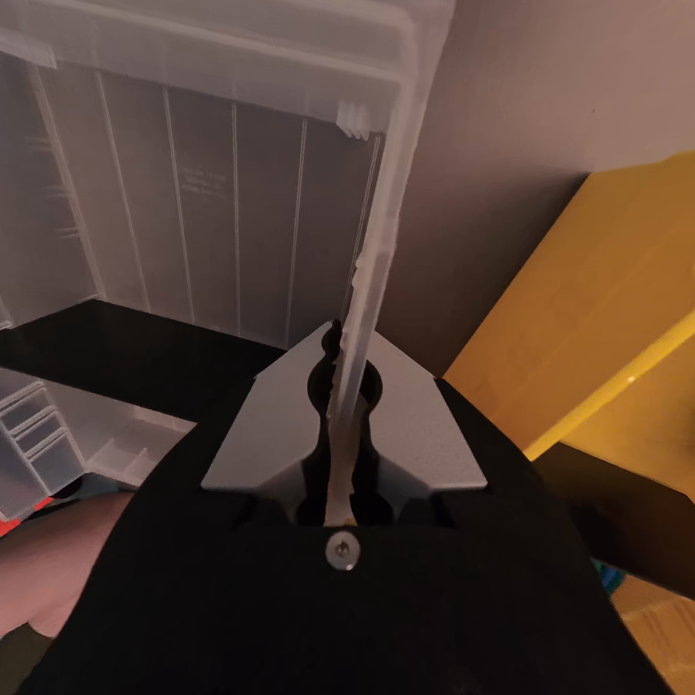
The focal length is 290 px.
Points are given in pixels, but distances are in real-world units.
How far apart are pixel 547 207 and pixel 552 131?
29 millimetres

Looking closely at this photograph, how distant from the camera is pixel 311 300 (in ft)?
0.603

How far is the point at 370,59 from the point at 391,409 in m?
0.098

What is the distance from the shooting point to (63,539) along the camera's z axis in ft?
1.071

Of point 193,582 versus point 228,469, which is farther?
point 228,469

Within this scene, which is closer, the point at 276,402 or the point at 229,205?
the point at 276,402

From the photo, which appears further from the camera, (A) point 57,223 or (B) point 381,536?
(A) point 57,223

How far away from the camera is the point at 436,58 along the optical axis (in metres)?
0.083

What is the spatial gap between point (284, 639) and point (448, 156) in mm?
167

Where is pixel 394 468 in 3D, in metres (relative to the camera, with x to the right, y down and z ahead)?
(0.011, 0.028, 0.068)

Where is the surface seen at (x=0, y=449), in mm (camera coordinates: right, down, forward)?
(-220, 65, 185)

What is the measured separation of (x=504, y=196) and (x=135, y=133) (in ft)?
0.619

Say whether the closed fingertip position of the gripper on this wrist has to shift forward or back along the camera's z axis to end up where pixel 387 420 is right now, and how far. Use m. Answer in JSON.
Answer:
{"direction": "back", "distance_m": 0.073}

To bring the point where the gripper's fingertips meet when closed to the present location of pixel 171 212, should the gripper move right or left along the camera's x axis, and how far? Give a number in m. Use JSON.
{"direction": "left", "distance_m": 0.102}

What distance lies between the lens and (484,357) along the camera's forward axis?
141 millimetres

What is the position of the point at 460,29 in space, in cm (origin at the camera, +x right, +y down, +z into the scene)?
(4.3, -12.1, 11.1)

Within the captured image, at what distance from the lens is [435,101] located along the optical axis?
12.3 centimetres

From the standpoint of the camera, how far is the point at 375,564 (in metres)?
0.049

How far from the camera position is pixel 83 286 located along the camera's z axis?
20.3 centimetres

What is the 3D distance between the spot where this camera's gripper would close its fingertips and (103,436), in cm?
25.0

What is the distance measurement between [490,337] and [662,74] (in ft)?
0.369

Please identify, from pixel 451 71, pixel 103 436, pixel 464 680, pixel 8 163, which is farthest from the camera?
pixel 103 436

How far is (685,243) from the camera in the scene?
6.4 cm

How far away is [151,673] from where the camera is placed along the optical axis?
38mm

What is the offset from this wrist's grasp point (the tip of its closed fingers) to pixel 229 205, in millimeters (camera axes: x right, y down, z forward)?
(-64, -67, 8)

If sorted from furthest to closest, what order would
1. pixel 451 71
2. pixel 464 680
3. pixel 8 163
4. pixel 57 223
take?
pixel 57 223 > pixel 8 163 > pixel 451 71 > pixel 464 680

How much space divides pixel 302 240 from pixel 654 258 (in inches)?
5.63
